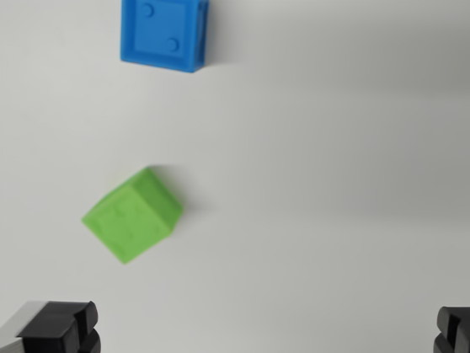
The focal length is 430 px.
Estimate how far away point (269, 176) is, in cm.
40.0
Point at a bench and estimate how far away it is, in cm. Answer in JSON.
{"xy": [362, 194], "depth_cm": 40.7}
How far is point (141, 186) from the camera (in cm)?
36.3
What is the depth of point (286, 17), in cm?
35.1
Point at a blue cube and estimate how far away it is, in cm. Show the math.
Pixel: (164, 33)
Endpoints: (120, 34), (205, 36)
Apparent span = sqrt((205 - 120)^2 + (36 - 34)^2) = 85 px
Actual span: about 6.4 cm
Depth = focal length * actual span / apparent span = 430 * 6.4 / 85 = 32.4 cm
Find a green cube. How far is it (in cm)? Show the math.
Pixel: (132, 214)
Endpoints: (103, 243), (168, 189)
Apparent span = sqrt((168 - 103)^2 + (243 - 189)^2) = 85 px
Actual span: about 7.4 cm
Depth = focal length * actual span / apparent span = 430 * 7.4 / 85 = 37.4 cm
